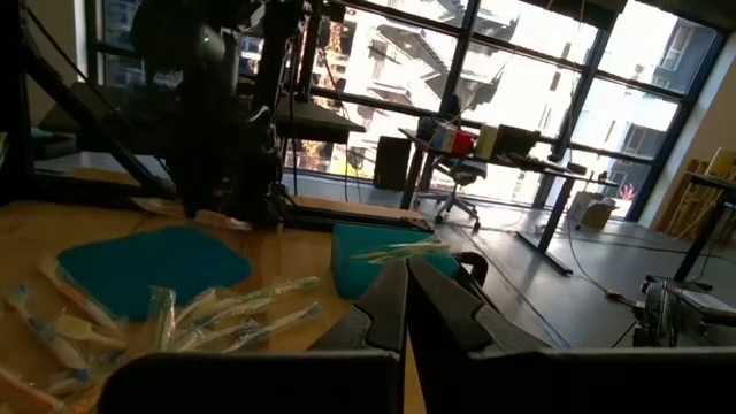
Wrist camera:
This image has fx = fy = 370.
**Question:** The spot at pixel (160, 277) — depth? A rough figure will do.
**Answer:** 0.48 m

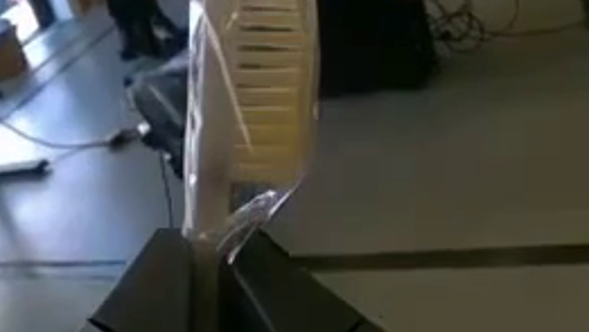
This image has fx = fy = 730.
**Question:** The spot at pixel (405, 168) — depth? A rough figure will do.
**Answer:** 2.32 m

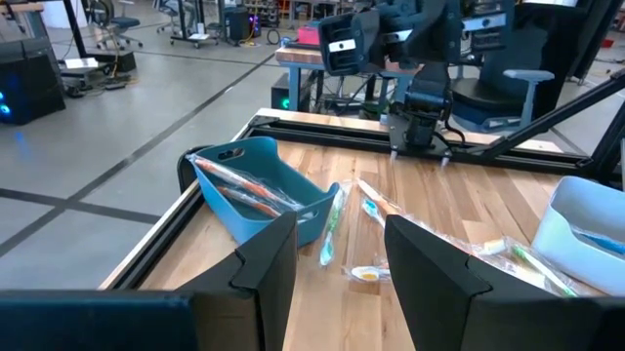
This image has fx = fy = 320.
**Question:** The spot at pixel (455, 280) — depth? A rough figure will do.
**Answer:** 0.06 m

